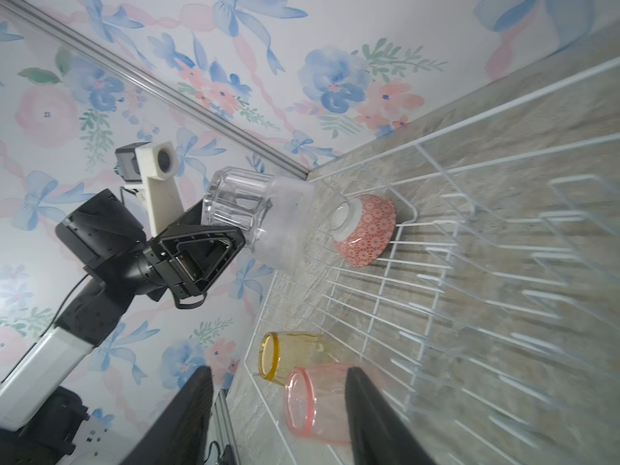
range to the pink tumbler at pixel [320, 402] ... 27.0 centimeters
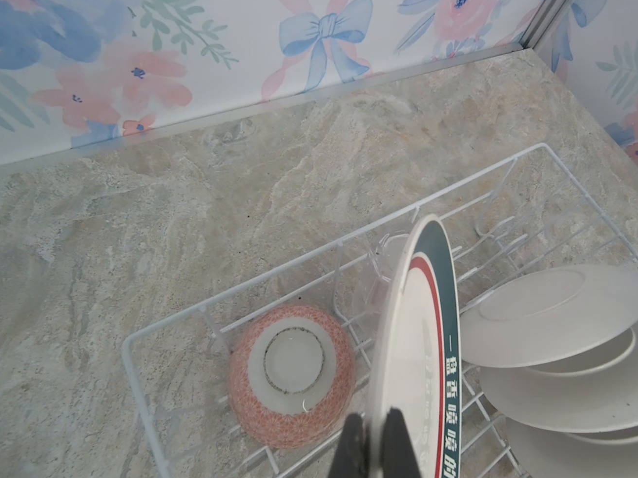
range to the spot at pixel [549, 129] ... 53.7 centimeters
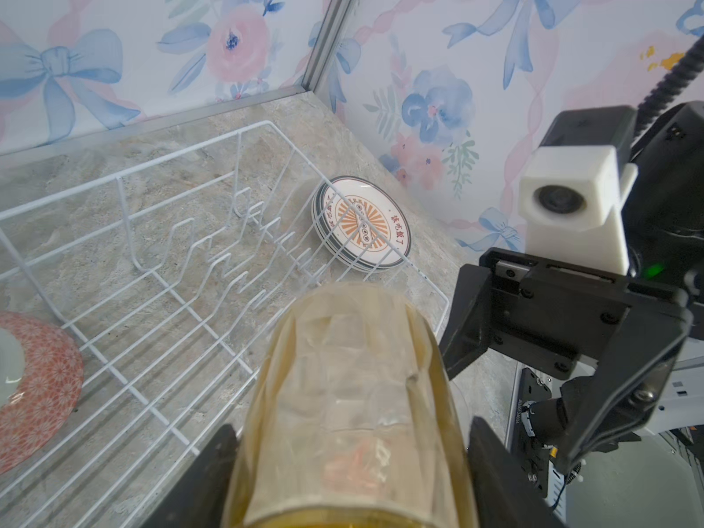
range to the spot at pixel [643, 216] ... 19.4 centimeters
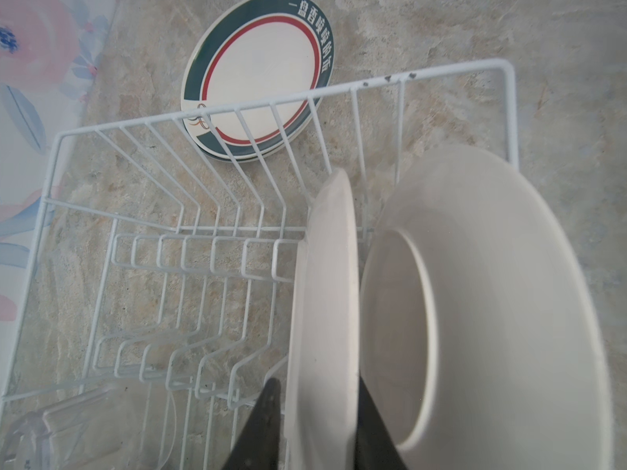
range to the spot at pixel [283, 360] ... 24.2 centimeters
